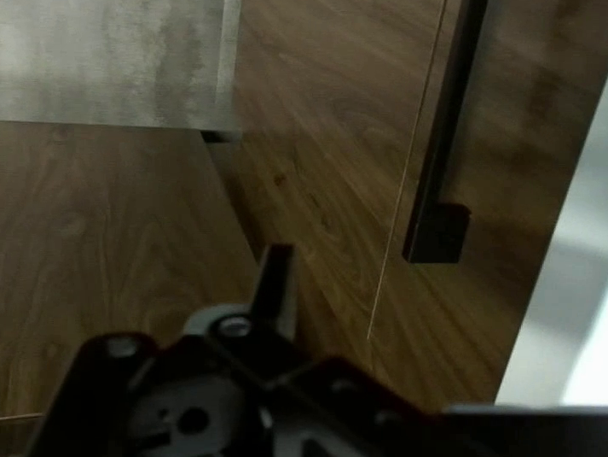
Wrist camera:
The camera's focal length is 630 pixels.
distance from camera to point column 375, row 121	46.8 cm
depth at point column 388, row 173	45.1 cm
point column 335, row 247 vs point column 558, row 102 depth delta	27.5 cm
